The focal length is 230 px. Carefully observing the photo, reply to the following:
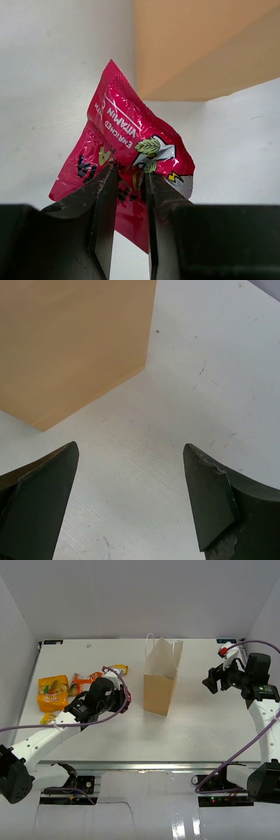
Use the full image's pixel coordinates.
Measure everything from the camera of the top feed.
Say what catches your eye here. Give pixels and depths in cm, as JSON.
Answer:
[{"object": "red foil snack packet", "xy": [127, 140], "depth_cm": 13.2}, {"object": "tan paper bag", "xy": [209, 47], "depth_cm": 14.6}]

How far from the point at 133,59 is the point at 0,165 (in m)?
0.212

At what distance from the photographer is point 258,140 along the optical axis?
0.375 meters

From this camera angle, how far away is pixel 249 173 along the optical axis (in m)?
0.368

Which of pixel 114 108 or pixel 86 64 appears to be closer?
pixel 114 108

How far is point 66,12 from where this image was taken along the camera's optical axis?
0.289 m

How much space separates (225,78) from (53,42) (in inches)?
8.26

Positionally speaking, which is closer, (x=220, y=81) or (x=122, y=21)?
(x=220, y=81)

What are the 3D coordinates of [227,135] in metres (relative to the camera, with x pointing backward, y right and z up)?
(-0.357, 0.136, 0.008)

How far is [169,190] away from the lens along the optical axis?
0.095 metres

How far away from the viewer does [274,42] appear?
0.463ft

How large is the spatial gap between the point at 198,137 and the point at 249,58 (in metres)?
0.185

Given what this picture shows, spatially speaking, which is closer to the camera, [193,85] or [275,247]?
[275,247]

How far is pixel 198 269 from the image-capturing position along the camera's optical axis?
0.029 m

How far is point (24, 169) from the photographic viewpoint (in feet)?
0.885

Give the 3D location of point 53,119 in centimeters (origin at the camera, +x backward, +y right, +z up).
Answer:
(-28.1, -10.6, 2.5)

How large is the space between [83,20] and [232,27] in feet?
0.757

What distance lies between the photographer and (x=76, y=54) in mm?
291
